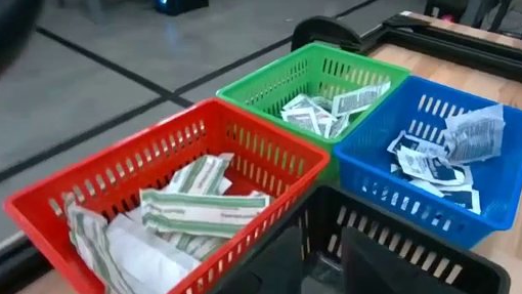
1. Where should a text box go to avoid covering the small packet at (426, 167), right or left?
left
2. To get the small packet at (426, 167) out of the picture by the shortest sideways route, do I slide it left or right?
right
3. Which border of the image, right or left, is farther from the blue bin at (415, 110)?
left
